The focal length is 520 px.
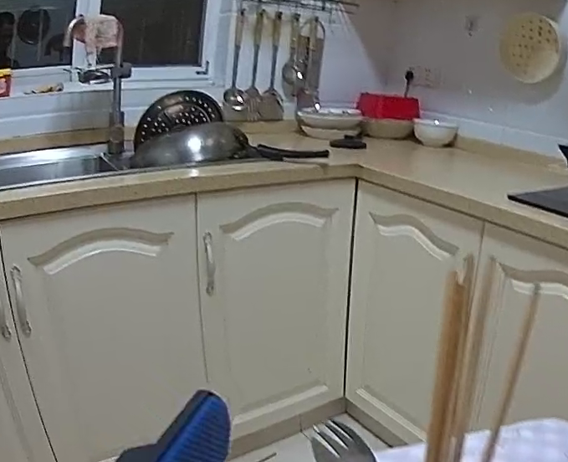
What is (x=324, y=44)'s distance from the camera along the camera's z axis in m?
1.775

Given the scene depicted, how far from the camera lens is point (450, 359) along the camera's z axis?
0.261 meters

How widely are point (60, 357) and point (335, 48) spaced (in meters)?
1.384

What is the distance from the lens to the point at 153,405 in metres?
1.160

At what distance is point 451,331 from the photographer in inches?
10.52

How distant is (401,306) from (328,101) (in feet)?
3.050

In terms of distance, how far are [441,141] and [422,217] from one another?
0.647m

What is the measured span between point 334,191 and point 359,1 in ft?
3.034

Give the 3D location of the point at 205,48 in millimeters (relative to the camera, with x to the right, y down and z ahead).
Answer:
(-292, -600, 1657)

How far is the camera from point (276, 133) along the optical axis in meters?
1.678

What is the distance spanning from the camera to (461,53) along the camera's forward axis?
1630mm

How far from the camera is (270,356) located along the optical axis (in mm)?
1318

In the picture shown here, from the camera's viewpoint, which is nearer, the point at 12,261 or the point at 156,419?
the point at 12,261

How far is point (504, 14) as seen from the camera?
1450 millimetres

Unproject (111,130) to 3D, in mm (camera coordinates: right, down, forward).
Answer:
(-492, -272, 1364)

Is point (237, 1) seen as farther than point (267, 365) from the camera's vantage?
Yes

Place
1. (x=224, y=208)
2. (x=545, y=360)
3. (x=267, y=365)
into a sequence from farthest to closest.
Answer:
1. (x=267, y=365)
2. (x=224, y=208)
3. (x=545, y=360)

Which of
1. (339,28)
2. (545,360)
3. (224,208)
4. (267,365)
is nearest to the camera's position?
(545,360)

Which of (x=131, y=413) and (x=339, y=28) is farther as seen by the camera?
(x=339, y=28)

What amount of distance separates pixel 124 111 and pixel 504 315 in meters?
1.239

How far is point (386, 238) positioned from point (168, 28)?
100.9cm

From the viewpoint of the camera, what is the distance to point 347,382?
58.26 inches

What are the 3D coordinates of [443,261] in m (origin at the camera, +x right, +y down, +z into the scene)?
(0.345, 0.066, 1.079)
